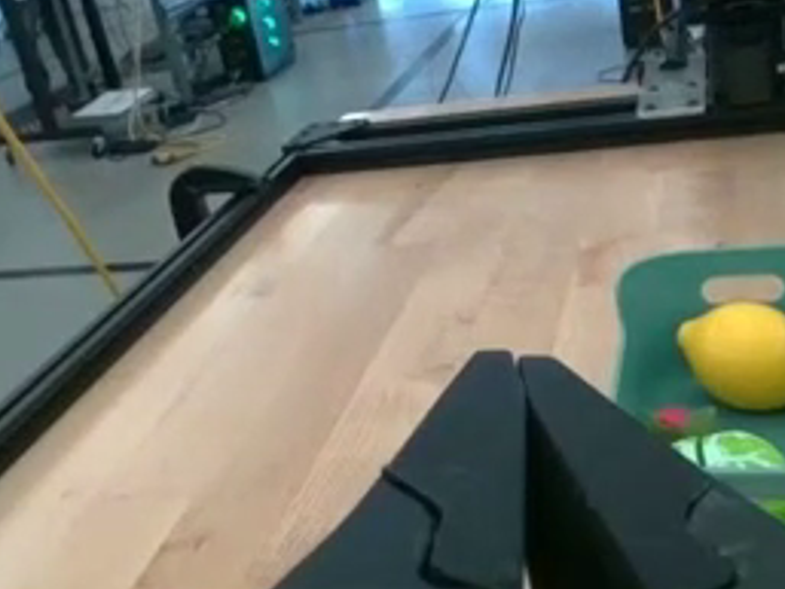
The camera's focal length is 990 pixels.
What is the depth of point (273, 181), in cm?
77.9
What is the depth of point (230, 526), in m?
0.403
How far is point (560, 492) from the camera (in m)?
0.083
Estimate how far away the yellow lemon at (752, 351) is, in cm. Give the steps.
Real size: about 4.7 cm
Opposite edges: (728, 302), (781, 408)
Apparent size = sqrt((781 - 728)^2 + (408 - 302)^2) = 119 px
Depth = focal length * real size / apparent size = 990 * 4.7 / 119 = 39.1 cm
